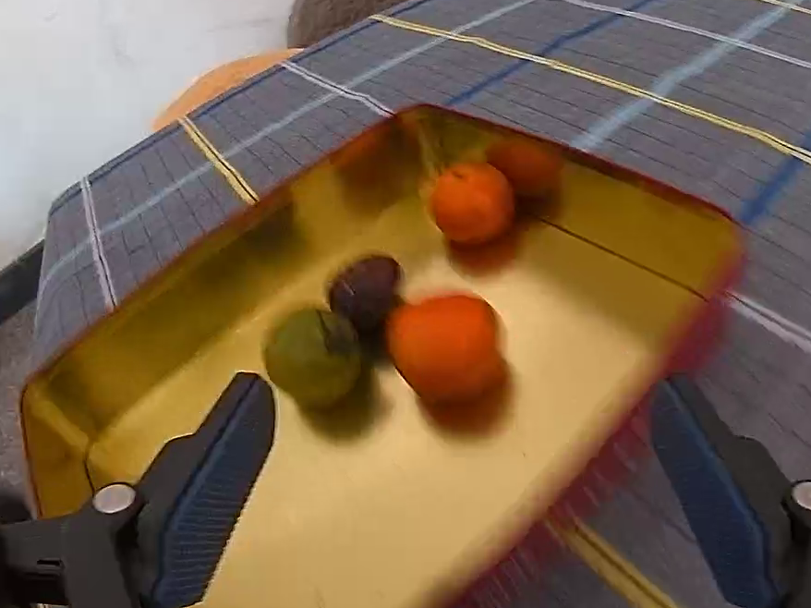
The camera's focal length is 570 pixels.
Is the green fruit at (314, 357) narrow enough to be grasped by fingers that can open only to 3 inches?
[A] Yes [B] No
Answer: [A]
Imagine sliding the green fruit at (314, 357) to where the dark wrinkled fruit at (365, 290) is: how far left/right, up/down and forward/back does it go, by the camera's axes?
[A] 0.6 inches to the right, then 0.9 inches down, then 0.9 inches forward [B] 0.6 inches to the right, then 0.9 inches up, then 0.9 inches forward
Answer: [B]
